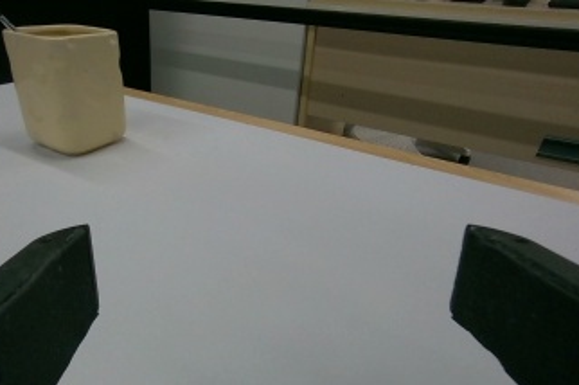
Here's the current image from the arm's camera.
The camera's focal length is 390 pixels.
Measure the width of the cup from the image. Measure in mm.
approximately 95 mm
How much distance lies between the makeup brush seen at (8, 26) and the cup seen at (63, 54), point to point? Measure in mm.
approximately 72 mm
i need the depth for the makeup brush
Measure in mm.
approximately 352 mm
